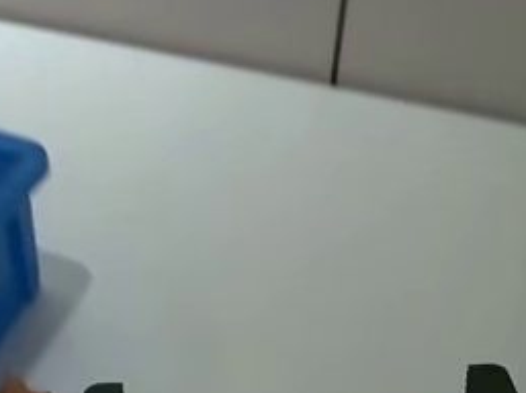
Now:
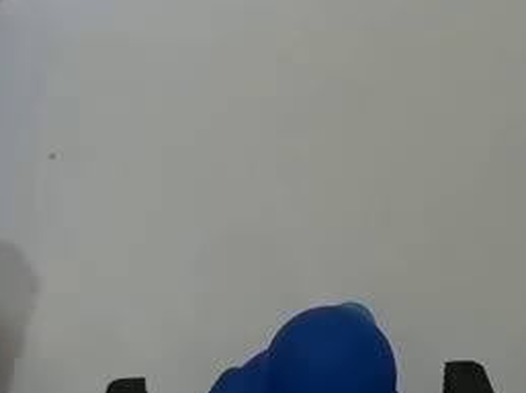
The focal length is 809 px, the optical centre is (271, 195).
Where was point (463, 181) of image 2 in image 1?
out of view
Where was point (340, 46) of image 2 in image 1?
[338, 342]
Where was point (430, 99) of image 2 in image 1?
[407, 385]
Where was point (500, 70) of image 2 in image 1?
[458, 361]
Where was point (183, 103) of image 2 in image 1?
[222, 391]
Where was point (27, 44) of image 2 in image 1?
[101, 342]
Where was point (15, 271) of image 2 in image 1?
out of view
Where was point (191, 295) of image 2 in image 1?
out of view
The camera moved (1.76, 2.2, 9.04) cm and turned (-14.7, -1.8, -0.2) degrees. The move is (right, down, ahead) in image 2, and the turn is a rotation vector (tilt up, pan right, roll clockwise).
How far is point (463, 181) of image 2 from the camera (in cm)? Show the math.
In image 1: out of view, so can't triangulate
Depth by eye ≈ 23.2 cm
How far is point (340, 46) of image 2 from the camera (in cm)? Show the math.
In image 1: (338, 342)
Lens distortion: small
With the camera's turn undone = (338, 342) rotated by (14.7, 1.8, 0.2) degrees = (363, 133)
Disparity in y = 133 - 46 = 87 px
Pixels from centre = 133 - 195 = -62 px
Depth = (focal length · move down - pixels from centre · move ahead) / disparity = (809 · 2.2 - (-62) · 9.04) / 87 = (1779.8 - (-560.48)) / 87 = 2340.28 / 87 = 26.9 cm
